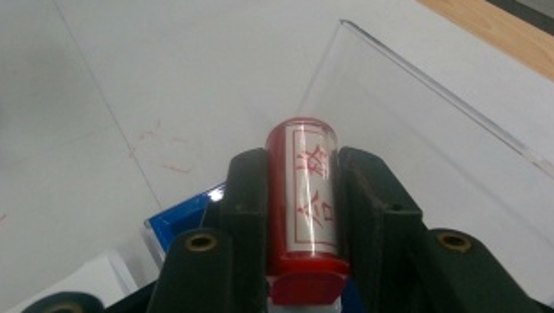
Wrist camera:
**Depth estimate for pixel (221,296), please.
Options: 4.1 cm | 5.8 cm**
5.8 cm

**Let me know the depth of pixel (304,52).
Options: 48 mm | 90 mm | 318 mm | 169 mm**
318 mm

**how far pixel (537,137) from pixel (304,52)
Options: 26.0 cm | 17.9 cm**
17.9 cm

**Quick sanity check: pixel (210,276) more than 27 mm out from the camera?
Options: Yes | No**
Yes

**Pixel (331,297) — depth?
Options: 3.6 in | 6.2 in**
3.6 in

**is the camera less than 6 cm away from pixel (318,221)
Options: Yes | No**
No

